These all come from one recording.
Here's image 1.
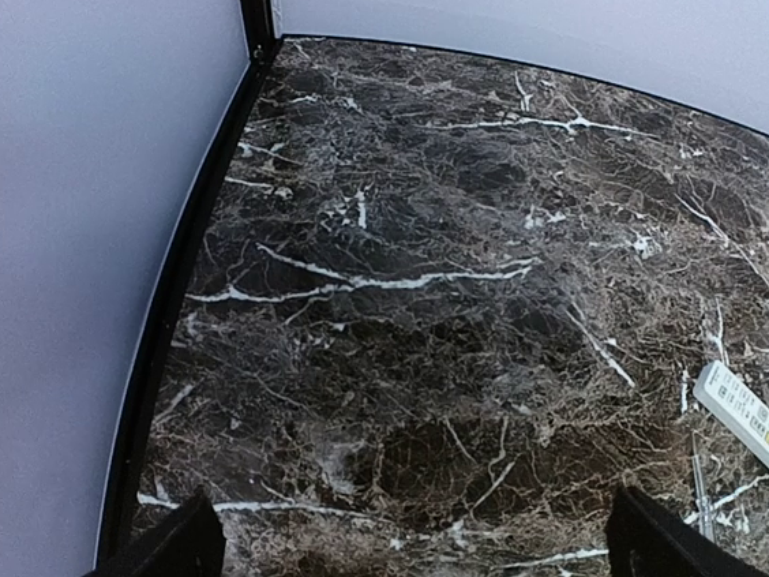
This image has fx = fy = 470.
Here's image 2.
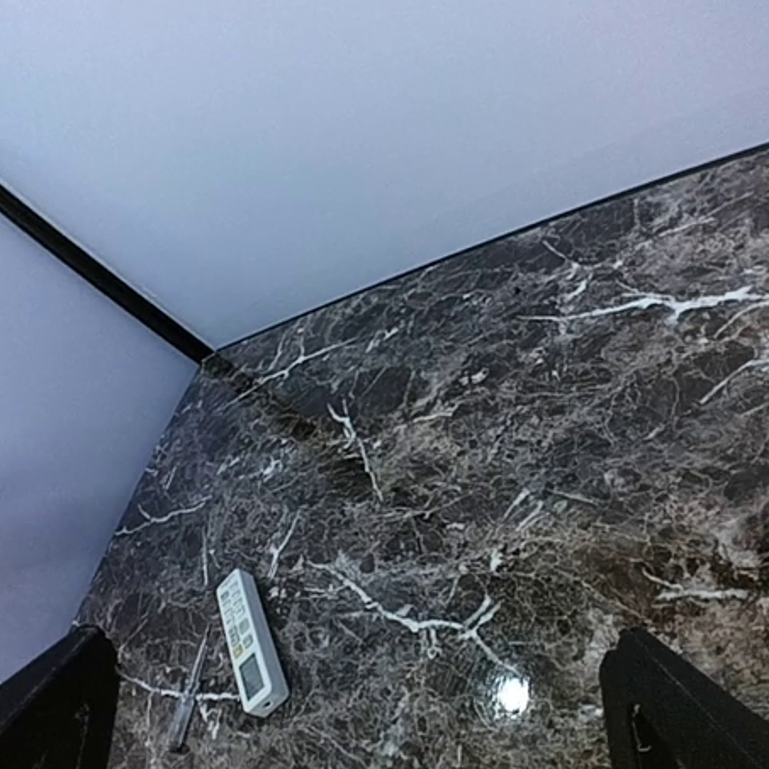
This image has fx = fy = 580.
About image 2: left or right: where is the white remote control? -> left
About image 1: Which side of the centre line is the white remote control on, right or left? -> right
